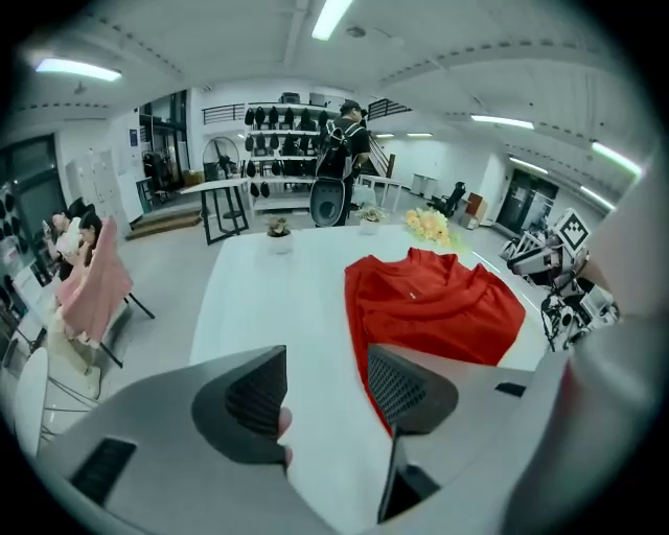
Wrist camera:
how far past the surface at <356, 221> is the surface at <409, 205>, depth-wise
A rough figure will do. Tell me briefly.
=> My estimate is 1293 mm.
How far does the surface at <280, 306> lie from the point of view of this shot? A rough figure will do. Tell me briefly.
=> Estimated at 236 mm.
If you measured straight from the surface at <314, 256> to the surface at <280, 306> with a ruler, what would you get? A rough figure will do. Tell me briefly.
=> About 151 mm, straight-line.
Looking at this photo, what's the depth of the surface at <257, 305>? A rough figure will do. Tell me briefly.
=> That's 232 mm.
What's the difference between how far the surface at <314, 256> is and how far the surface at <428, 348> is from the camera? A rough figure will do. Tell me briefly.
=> Roughly 174 mm farther from the camera.
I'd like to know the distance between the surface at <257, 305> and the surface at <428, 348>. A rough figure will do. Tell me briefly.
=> Somewhere around 256 mm.
